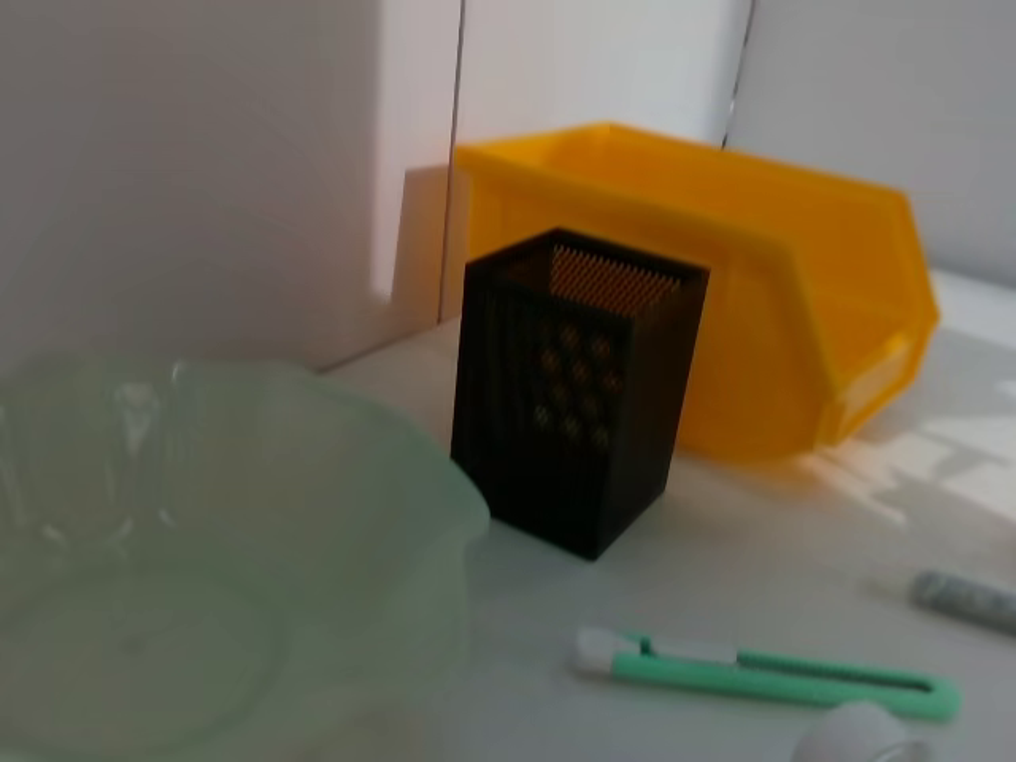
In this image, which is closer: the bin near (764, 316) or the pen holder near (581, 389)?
Going with the pen holder.
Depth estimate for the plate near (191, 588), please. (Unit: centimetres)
33.6 centimetres, roughly.
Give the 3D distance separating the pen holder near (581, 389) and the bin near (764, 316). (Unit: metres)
Estimated: 0.105 metres.
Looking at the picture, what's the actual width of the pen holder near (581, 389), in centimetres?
Around 9.7 centimetres, I'd say.
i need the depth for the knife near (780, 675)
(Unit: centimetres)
The camera is 31.7 centimetres from the knife near (780, 675).
